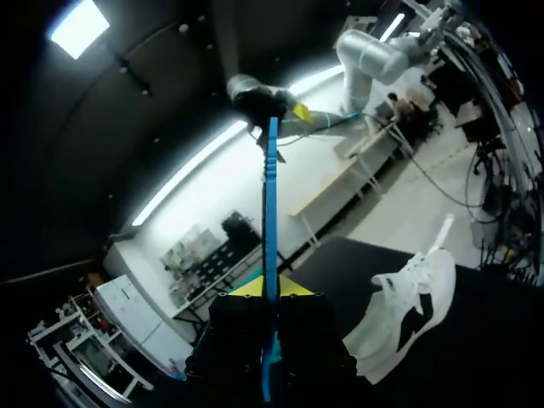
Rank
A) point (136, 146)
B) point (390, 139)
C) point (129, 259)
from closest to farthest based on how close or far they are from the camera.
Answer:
1. point (136, 146)
2. point (129, 259)
3. point (390, 139)

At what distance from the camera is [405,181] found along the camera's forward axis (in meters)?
2.217

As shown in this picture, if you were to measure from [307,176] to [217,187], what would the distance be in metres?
1.643

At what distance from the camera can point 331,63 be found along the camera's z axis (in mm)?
2961

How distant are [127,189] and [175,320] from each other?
2.675 metres

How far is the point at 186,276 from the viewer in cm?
290.8

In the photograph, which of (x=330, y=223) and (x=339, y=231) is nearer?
(x=339, y=231)

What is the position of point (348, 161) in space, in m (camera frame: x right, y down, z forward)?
(1.337, -0.830, 2.925)

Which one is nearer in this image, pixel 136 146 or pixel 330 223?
pixel 136 146

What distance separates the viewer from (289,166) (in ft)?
10.475

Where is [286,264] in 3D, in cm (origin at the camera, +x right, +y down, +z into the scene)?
(25.4, 101.7, 314.2)

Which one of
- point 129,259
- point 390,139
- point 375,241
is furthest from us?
point 390,139

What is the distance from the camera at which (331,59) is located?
295.3cm

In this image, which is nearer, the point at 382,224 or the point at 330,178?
the point at 382,224

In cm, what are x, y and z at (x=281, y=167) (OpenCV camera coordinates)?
(16.1, -73.4, 318.3)

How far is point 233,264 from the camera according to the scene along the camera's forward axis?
8.988 feet

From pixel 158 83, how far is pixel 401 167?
4212 millimetres

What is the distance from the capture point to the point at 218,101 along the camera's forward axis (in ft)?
9.282

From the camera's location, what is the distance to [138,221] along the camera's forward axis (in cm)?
265.4

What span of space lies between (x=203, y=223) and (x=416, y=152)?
4.320m

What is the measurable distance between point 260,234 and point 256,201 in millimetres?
568

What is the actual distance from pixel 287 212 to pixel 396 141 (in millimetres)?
2838

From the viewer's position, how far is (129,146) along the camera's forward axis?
2059 mm
